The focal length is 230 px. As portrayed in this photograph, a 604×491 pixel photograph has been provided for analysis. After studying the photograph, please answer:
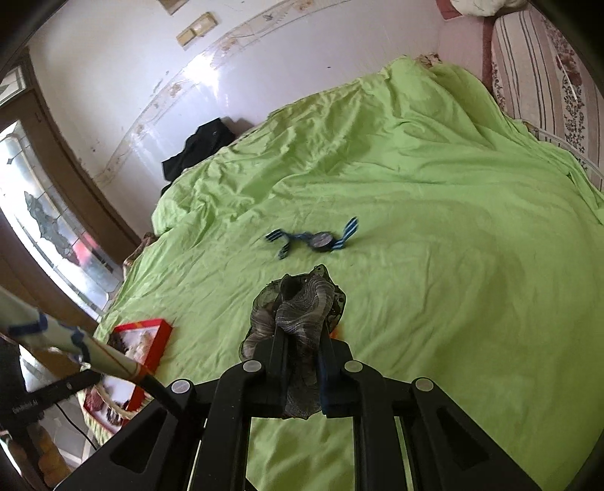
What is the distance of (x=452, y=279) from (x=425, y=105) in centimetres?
32.9

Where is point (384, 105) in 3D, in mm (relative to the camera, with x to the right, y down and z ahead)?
(180, -322, 381)

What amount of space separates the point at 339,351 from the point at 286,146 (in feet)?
1.634

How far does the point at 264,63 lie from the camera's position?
1.869ft

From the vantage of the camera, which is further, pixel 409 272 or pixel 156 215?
pixel 156 215

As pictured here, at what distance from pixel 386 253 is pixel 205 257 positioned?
16.55 inches

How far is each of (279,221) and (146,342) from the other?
0.357 m

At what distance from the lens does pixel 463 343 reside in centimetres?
15.4

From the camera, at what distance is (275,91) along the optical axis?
0.646 meters

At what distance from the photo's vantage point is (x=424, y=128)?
1.029ft

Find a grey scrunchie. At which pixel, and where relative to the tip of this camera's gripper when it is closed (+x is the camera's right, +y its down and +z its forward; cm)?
[302, 302], offset (0.1, -1.5, -1.2)

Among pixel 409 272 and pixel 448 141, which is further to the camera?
pixel 448 141

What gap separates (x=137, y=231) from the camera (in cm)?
119.2

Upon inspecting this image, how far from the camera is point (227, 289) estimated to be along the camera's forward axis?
0.394m

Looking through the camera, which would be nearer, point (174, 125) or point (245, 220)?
point (245, 220)

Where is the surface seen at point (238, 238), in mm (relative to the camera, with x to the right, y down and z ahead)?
(-132, -48, 502)

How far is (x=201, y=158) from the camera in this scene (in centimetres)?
69.5

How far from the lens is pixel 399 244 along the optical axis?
0.277 meters
